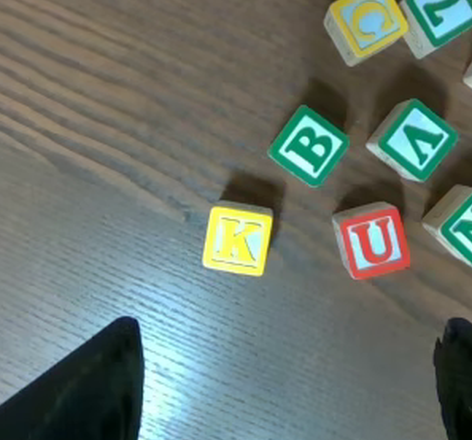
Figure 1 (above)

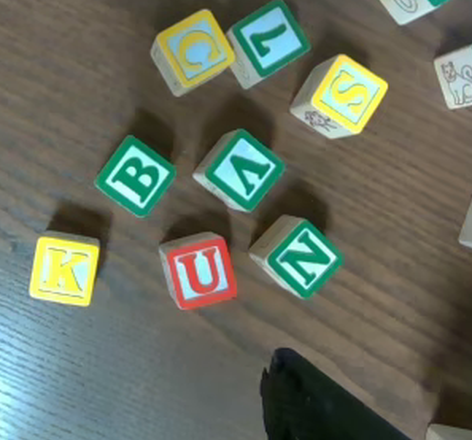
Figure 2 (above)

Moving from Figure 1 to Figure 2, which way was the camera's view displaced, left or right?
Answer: right
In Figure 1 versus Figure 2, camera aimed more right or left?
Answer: left
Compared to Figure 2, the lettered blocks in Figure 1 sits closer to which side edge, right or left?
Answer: right
